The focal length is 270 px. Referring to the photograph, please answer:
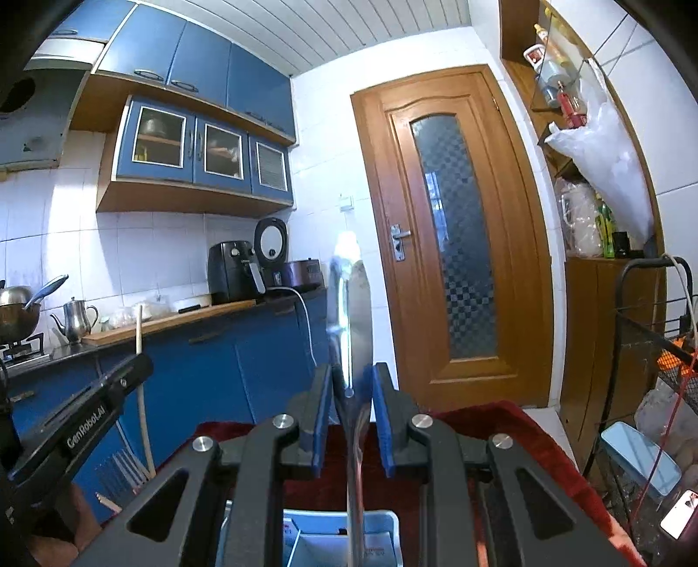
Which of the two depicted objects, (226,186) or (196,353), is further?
(226,186)

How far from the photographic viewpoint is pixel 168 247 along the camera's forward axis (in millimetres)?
1068

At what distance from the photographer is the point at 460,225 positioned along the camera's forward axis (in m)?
1.180

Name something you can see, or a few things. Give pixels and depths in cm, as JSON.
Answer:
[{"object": "metal spoon", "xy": [355, 305], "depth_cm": 13.8}, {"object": "red cloth", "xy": [501, 419], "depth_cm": 32.7}]

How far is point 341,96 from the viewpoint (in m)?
1.302

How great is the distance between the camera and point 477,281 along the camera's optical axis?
3.906ft

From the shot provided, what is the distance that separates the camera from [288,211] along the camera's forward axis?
157.4 centimetres

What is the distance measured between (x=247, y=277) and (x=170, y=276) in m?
0.411

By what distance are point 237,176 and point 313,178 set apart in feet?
1.650

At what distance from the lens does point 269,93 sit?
121.6 centimetres

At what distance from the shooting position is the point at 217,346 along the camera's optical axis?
76.4 cm

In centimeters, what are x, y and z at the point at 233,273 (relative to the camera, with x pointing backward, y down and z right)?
(-107.6, -12.8, -50.1)

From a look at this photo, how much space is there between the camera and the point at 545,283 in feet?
3.408

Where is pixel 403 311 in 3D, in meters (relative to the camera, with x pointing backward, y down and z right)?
(-1.355, 0.043, 0.274)

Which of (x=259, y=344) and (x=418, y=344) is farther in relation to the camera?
(x=418, y=344)

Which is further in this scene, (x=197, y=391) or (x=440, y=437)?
(x=197, y=391)

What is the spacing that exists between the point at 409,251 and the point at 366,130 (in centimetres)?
73.3

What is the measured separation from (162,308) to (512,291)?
5.033ft
